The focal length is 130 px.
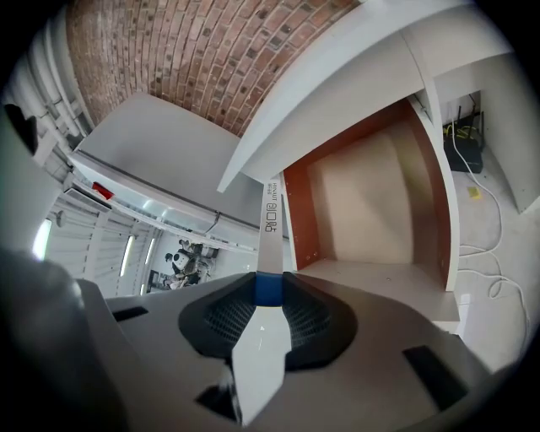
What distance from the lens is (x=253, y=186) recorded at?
0.70m

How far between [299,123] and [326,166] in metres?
0.21

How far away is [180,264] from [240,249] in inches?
91.78

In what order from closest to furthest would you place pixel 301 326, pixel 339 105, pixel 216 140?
pixel 301 326 → pixel 339 105 → pixel 216 140

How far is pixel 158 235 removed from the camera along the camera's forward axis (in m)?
4.13

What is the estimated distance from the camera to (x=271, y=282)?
102 millimetres

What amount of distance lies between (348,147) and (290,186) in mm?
173

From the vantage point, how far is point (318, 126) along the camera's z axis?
0.14 meters

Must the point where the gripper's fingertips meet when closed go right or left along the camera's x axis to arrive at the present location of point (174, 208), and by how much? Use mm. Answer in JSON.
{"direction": "left", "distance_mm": 380}

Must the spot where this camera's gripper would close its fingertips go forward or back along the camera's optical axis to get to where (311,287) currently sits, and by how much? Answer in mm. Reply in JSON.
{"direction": "back", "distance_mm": 33}

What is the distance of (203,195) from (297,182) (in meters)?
0.42

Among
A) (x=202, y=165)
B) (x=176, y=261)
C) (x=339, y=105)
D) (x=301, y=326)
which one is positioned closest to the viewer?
(x=301, y=326)

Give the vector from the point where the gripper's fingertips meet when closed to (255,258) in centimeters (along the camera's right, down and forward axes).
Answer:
(-18.5, 53.1, 147.6)

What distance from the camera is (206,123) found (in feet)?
2.00

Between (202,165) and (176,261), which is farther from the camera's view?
(176,261)

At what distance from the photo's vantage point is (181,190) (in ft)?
1.57

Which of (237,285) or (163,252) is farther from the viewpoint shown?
(163,252)

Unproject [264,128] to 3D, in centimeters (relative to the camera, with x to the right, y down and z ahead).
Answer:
(-0.5, -7.9, 10.7)

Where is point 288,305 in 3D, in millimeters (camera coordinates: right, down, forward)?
(15, 74, 90)

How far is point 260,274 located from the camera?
0.10 meters

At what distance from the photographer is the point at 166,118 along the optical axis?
47.6cm

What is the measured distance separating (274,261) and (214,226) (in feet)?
1.78

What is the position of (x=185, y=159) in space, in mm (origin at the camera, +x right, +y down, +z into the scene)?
(-398, -250, 511)

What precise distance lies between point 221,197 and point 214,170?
0.493 ft

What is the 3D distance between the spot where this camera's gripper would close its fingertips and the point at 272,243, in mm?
29

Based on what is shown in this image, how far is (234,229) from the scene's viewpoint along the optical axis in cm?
58.4

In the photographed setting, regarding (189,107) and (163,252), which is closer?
(189,107)
